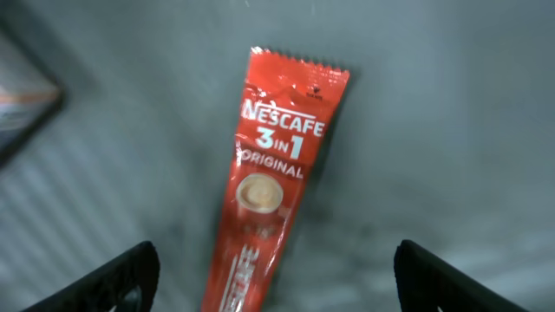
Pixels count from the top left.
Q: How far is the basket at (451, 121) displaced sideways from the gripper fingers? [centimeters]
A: 7.5 cm to the right.
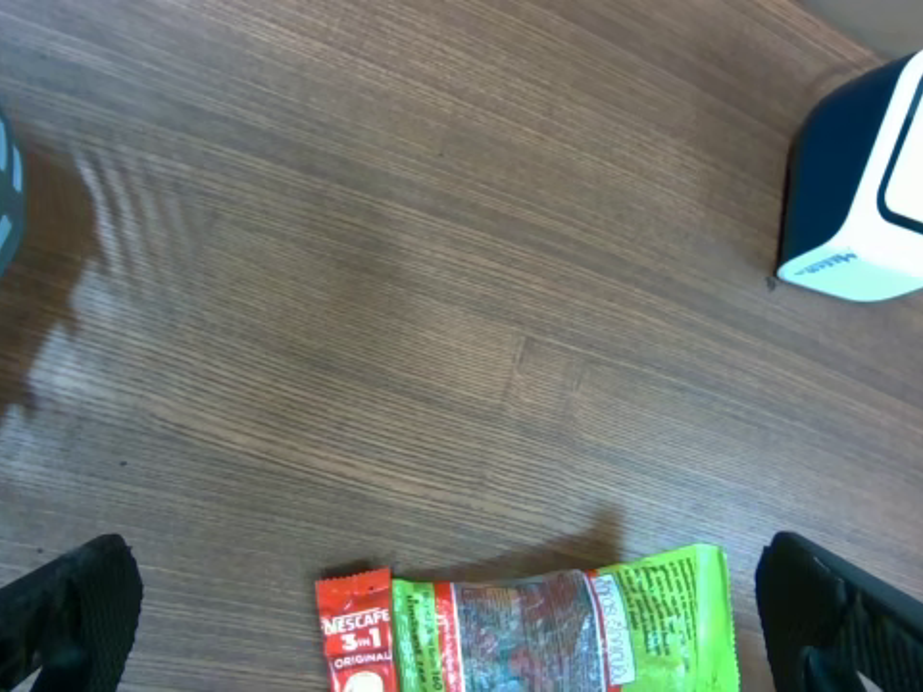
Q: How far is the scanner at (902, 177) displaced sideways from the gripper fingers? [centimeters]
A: 24.1 cm to the right.
